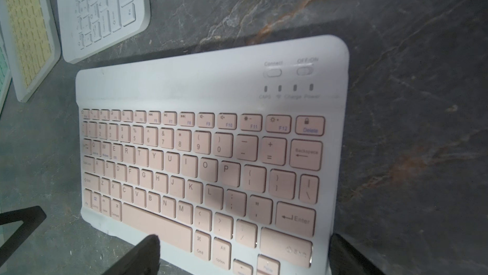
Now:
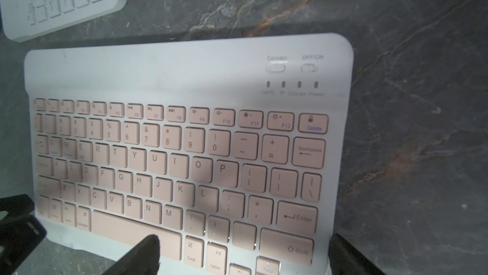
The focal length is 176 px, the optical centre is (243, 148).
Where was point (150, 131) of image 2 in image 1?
[166, 134]
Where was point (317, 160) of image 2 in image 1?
[314, 162]
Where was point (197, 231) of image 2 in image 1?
[205, 226]
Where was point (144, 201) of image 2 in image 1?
[162, 196]
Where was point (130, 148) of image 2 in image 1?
[150, 150]
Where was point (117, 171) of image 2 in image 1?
[141, 169]
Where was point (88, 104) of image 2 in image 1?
[119, 112]
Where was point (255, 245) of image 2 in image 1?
[256, 244]
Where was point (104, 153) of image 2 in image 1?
[131, 154]
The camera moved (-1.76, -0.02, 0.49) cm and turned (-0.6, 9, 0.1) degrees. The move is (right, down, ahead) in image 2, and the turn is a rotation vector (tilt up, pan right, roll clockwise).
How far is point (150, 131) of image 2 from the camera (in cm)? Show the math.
Same point in image 1: (166, 134)
Lens distortion: small
With the camera's turn undone = (166, 134) rotated by (0.6, -9, -0.1) degrees = (130, 131)
Shift in x = 130 − 150 = -20 px
Pixels from centre = 130 − 243 = -113 px
Depth = (focal length × move right − pixels from centre × move ahead) / shift = (176 × (-1.76) − (-113) × 0.49) / (-20) = (-309.76 − (-55.37)) / (-20) = -254.39 / (-20) = 12.7 cm
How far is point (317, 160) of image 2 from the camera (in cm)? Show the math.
Same point in image 1: (314, 162)
Lens distortion: small
With the camera's turn undone = (314, 162) rotated by (0.6, -9, -0.1) degrees = (284, 159)
Shift in x = 284 − 317 = -33 px
Pixels from centre = 284 − 243 = 41 px
Depth = (focal length × move right − pixels from centre × move ahead) / shift = (176 × (-1.76) − 41 × 0.49) / (-33) = (-309.76 − 20.09) / (-33) = -329.85 / (-33) = 10.0 cm
